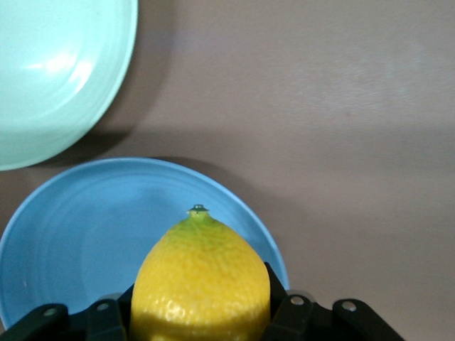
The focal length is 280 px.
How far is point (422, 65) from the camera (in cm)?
17.6
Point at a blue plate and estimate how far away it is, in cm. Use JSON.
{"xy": [76, 243], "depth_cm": 20.2}
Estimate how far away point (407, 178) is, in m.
0.191
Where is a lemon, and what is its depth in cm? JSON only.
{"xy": [201, 289], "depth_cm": 9.9}
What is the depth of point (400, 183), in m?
0.192
